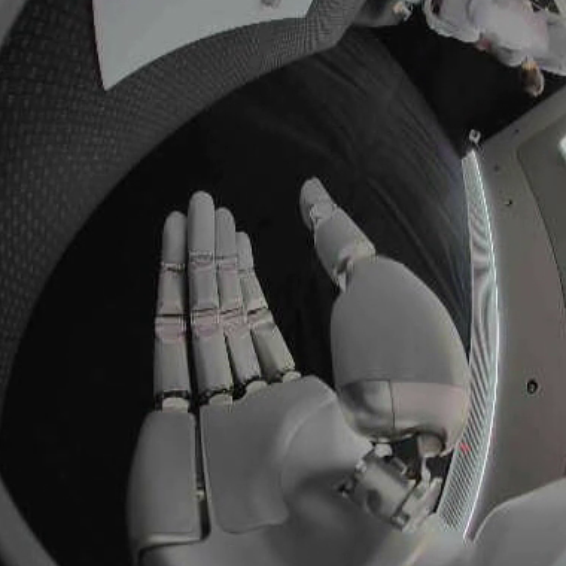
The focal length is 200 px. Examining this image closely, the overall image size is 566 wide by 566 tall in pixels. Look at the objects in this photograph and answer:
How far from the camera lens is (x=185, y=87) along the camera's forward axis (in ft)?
0.67

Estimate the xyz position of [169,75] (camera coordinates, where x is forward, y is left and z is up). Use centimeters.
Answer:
(16.6, 14.2, 19.2)

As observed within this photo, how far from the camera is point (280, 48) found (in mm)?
321

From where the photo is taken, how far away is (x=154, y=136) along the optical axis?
21.7cm

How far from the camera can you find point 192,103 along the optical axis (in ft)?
0.80

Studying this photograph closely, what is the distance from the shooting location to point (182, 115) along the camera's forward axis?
242mm

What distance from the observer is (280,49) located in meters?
0.33

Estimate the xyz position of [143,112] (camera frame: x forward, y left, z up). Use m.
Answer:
(0.173, 0.171, 0.157)

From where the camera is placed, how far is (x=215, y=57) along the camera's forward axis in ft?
0.68

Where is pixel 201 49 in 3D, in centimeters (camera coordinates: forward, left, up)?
(17.6, 11.1, 23.4)

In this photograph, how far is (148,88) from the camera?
15.5 centimetres

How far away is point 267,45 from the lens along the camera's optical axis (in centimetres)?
27.7
